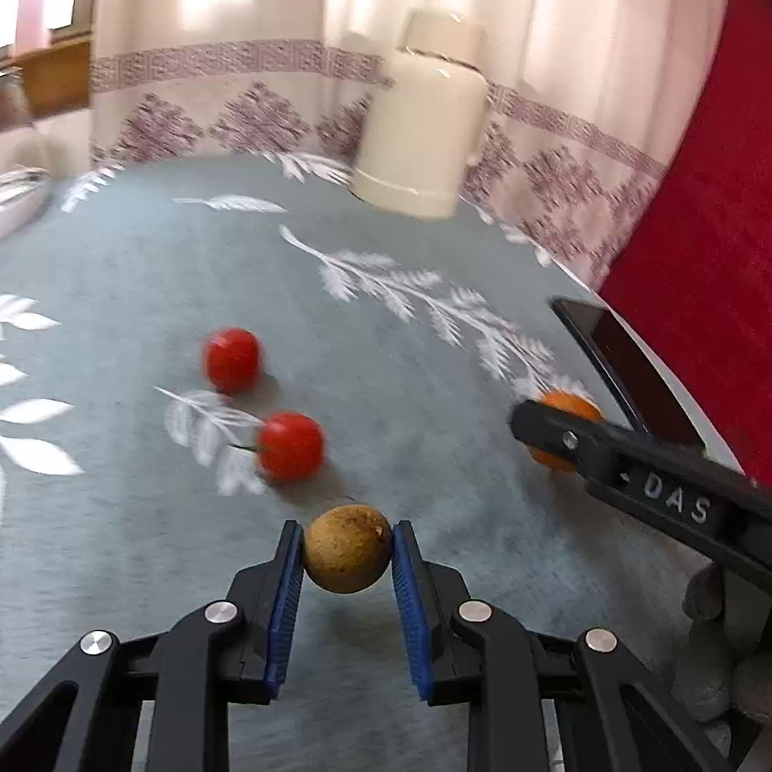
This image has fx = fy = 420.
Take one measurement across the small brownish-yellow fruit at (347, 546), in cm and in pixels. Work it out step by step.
Actual size: about 2.4 cm
Endpoints: (347, 505), (347, 593)
Size in the image = 593 - 505 = 88 px
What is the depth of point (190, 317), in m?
0.227
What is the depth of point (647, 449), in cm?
8.7
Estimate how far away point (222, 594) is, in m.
0.131
